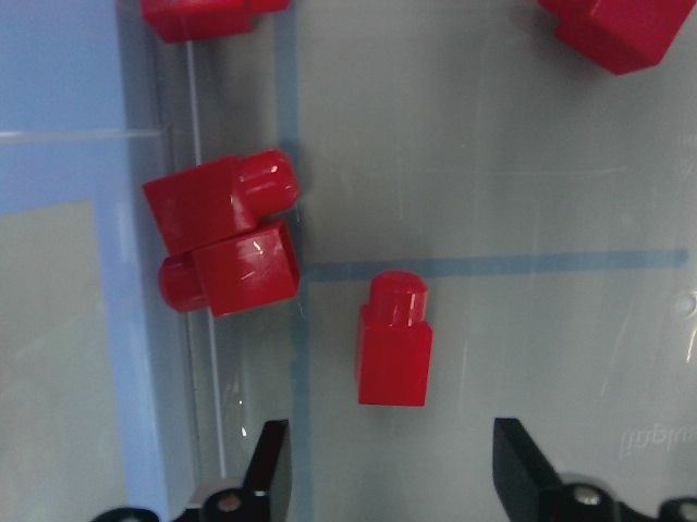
Prompt: Determine if the end effector, advanced 30mm along its pointing direction, would still be short of the red block at (395, 334).
Response: yes

Prompt: I need to point straight at the red block at (395, 334). How much left/right, how much up/down?
Response: right: 6mm, then up: 19mm

